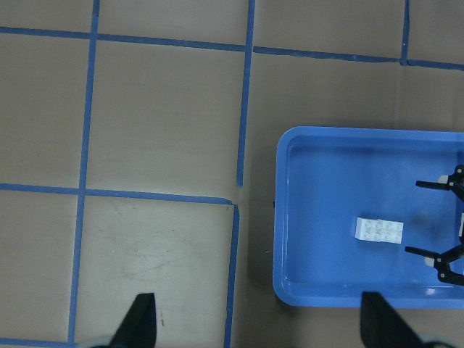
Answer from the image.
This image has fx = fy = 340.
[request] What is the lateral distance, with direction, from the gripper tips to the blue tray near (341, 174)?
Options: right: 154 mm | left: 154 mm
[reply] right: 154 mm
